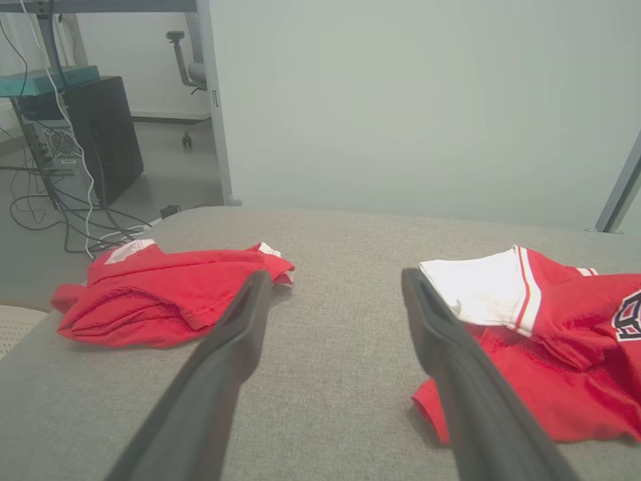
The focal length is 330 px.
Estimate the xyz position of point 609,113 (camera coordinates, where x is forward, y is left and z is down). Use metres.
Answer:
(0.666, -0.629, -0.279)

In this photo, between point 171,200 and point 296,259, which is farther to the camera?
point 171,200

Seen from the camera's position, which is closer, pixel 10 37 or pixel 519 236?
pixel 519 236

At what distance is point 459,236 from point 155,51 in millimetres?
3079

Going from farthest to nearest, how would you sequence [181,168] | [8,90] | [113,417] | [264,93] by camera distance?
[181,168], [8,90], [264,93], [113,417]

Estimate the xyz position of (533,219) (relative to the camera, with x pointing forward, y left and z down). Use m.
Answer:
(0.813, -0.551, -0.055)

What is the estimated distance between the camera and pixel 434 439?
0.224 metres

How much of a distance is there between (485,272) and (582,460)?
0.195 meters

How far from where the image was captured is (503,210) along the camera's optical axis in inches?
32.05

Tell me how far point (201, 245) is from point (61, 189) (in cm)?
130.8

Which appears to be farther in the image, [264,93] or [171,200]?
[171,200]

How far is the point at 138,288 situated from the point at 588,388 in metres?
0.392

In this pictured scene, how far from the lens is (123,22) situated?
2.596 meters

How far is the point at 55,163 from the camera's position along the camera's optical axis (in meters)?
1.325

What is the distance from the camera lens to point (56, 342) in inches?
12.38

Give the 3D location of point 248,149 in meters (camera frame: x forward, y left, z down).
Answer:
(0.854, 0.181, -0.230)

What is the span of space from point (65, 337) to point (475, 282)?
0.416 m

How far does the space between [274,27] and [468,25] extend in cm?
39.5

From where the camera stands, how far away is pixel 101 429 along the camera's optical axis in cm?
24.1

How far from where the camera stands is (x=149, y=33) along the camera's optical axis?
263.5 cm

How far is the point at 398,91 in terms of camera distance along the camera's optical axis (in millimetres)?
724

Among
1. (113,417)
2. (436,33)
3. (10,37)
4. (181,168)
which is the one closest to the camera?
(113,417)

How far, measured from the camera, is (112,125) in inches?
59.69
